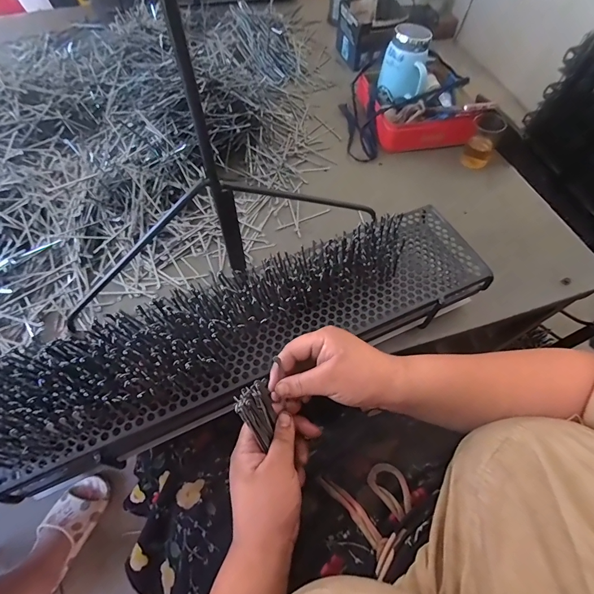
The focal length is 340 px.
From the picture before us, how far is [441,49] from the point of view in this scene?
75.45 inches

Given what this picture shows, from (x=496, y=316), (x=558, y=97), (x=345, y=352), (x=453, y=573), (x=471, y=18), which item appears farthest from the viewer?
(x=471, y=18)

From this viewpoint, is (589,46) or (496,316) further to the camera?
(589,46)

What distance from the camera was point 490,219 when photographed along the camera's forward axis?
0.628m

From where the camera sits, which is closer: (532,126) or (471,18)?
(532,126)

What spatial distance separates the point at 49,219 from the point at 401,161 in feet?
2.145

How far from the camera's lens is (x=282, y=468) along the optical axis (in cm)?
31.5

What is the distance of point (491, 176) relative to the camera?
680 millimetres

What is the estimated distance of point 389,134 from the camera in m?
0.683

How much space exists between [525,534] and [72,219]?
2.179ft

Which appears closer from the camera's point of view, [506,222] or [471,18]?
[506,222]

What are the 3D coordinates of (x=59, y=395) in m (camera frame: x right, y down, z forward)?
(-0.232, 0.096, 0.336)

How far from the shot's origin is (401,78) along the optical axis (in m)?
0.714

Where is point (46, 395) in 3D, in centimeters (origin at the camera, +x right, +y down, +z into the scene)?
(-24.5, 9.6, 33.6)

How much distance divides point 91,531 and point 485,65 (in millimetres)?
2602

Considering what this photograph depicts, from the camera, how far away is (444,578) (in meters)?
0.229

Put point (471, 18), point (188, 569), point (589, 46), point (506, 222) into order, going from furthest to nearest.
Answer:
1. point (471, 18)
2. point (589, 46)
3. point (506, 222)
4. point (188, 569)

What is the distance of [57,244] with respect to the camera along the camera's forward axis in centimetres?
55.0

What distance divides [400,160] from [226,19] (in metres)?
0.574

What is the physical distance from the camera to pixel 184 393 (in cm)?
37.5

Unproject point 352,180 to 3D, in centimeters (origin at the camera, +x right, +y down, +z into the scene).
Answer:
(10.7, -22.5, 66.4)

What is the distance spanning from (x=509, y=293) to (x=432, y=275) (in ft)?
0.676

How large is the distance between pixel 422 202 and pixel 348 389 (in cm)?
46.6
